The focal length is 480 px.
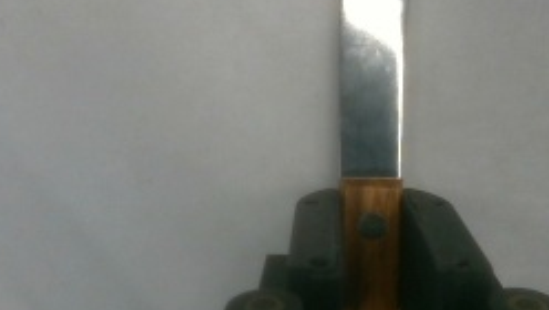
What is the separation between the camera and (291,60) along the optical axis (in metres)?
0.111

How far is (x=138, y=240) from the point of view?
11.6 centimetres

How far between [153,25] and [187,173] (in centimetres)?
3.4

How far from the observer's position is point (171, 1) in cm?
11.3

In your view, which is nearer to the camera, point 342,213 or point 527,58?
point 342,213

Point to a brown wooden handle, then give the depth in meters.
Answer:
(368,306), 0.083 meters

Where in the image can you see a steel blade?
(373, 74)

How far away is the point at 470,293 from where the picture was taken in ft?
0.213

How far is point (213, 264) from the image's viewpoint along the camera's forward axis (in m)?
0.114

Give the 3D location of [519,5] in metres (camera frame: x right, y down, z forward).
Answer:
(0.055, -0.033, 0.105)

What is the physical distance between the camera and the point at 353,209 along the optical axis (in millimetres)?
84

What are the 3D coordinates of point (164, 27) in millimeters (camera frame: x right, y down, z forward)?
(-24, -28, 114)

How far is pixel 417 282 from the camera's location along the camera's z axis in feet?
0.244

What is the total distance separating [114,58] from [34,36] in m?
0.019

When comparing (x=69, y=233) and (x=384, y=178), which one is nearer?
(x=384, y=178)

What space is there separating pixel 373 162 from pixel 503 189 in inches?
1.39

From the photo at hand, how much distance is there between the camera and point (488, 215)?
0.107 m

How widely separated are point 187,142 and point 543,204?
3.30 inches
